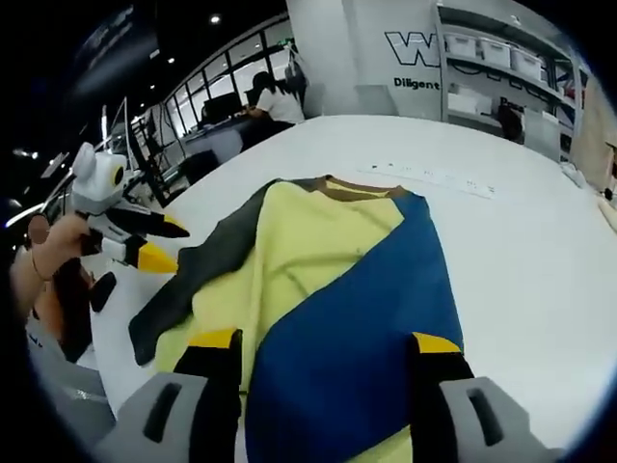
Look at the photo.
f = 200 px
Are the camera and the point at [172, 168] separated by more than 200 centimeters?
yes

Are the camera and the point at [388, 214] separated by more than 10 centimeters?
yes

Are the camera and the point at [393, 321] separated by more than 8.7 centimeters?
yes

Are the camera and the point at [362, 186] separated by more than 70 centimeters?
no

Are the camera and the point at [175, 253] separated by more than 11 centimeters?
yes

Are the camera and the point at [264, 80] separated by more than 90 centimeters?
yes

